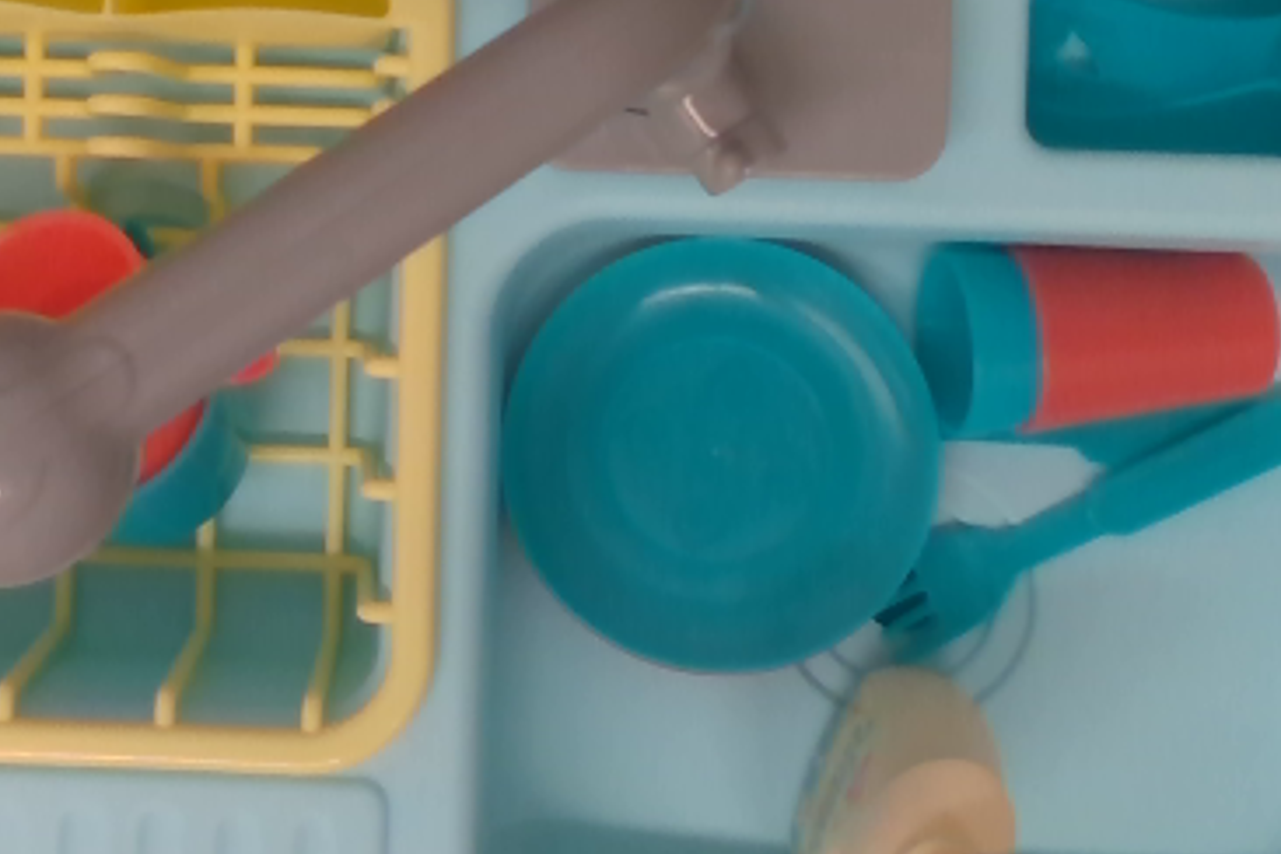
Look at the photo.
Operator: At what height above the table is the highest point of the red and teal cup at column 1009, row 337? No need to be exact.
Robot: 79 mm
